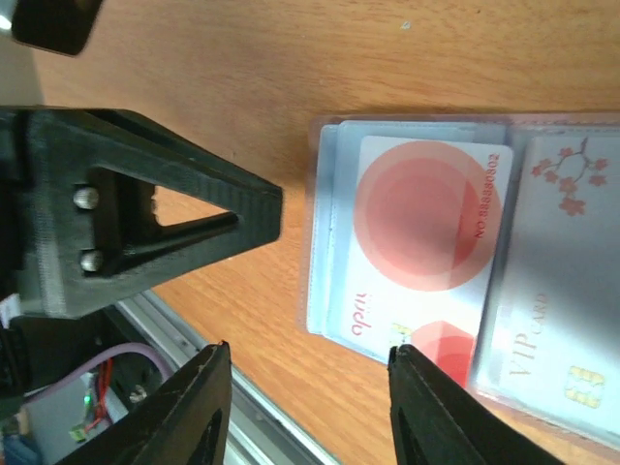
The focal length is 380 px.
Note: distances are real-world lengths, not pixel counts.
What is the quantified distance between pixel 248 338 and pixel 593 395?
0.167m

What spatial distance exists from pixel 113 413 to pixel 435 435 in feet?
1.138

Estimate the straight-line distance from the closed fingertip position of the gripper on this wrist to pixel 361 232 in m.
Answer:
0.070

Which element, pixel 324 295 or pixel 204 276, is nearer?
pixel 324 295

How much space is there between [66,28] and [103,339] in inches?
10.86

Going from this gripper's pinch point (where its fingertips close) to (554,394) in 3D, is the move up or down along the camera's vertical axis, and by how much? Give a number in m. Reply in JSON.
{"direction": "down", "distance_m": 0.020}

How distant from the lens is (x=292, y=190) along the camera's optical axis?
19.2 centimetres

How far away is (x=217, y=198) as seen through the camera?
0.134m

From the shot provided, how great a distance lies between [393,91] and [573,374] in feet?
0.384

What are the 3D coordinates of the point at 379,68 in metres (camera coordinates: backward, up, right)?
(-0.155, 0.066, 0.029)

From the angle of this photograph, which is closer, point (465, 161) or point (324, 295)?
point (465, 161)

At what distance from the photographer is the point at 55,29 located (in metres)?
0.124

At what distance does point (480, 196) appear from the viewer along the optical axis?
0.124 m

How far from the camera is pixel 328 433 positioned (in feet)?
0.642

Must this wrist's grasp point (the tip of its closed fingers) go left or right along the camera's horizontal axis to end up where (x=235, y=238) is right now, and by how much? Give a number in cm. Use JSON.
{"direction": "left", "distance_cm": 2.7}

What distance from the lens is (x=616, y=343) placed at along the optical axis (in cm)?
11.0

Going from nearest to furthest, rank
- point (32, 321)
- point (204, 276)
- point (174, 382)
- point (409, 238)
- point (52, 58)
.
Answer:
point (174, 382), point (409, 238), point (204, 276), point (32, 321), point (52, 58)

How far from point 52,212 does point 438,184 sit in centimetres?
12.4

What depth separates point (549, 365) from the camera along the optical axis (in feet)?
0.399

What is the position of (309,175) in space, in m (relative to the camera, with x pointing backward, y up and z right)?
(-0.184, 0.026, 0.001)

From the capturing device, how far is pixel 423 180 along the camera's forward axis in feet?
0.439

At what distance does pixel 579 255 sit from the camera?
11.3cm

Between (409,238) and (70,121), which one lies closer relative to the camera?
(70,121)

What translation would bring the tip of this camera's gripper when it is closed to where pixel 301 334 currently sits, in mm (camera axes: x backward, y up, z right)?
(-104, -21, -3)

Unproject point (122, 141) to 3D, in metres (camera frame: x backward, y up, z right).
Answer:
(-0.119, 0.028, -0.058)

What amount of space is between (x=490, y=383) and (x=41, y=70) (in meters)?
0.490

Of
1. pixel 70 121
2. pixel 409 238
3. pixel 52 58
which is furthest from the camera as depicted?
pixel 52 58
